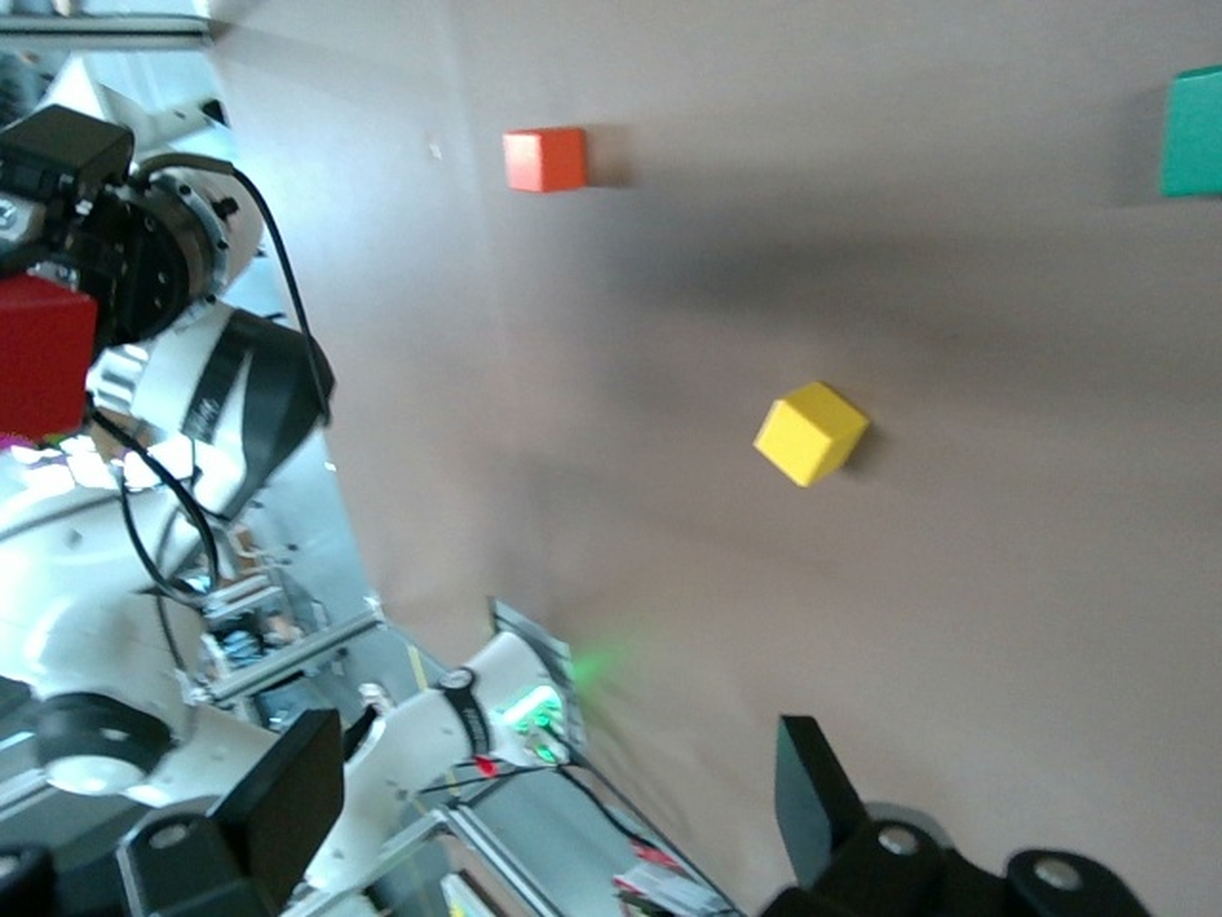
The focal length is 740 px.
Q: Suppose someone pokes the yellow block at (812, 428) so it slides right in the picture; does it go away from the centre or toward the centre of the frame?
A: Away from the centre
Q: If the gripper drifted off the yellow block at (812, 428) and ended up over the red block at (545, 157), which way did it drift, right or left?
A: Left
